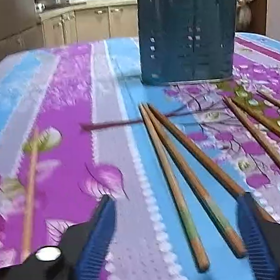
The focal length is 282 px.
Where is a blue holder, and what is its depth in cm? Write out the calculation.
Location: (188, 38)
Edges: (138, 37), (234, 35)
Size in the image = sqrt((234 - 138)**2 + (37 - 35)**2) = 96 px
Real size ~ 14.4 cm
Depth = focal length * real size / size in the image = 282 * 14.4 / 96 = 42.3 cm
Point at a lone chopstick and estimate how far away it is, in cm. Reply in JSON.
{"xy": [31, 179], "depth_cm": 22.0}
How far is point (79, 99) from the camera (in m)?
0.374
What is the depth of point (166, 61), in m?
0.401
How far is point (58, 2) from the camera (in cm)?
269.2
